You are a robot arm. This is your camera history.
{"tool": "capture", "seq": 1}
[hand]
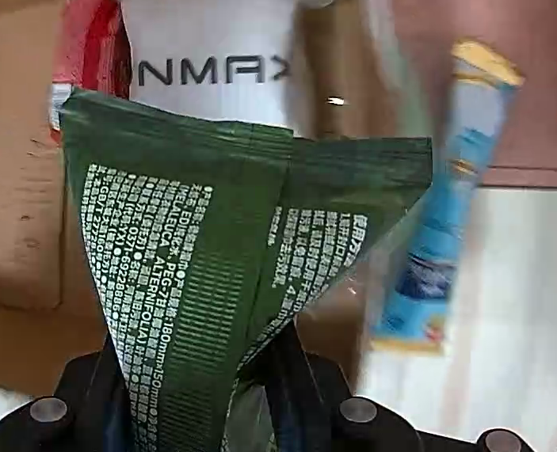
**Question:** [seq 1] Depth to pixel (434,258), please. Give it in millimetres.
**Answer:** 252

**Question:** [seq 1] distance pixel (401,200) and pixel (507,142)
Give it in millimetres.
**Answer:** 197

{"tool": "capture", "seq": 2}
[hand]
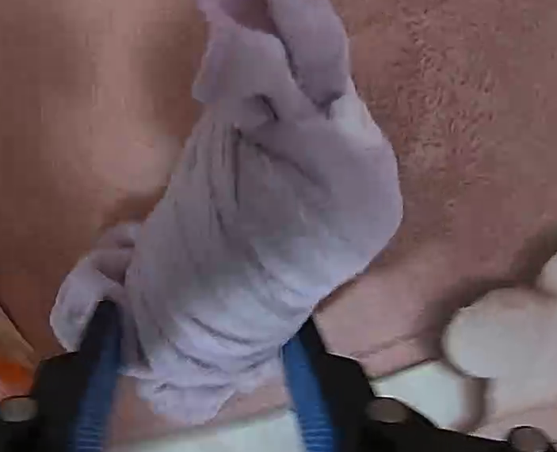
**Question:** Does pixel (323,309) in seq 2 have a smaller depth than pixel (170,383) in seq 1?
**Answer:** No.

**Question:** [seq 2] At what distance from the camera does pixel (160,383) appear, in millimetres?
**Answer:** 115

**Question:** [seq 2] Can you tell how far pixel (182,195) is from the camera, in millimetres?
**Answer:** 102

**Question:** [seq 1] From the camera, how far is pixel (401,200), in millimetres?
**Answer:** 95

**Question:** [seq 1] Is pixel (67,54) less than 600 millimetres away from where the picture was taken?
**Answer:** Yes.

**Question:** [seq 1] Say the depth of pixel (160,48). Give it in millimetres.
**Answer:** 224

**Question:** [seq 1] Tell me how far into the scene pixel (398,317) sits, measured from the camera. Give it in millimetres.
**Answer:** 258

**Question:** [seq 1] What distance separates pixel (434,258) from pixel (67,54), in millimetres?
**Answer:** 248

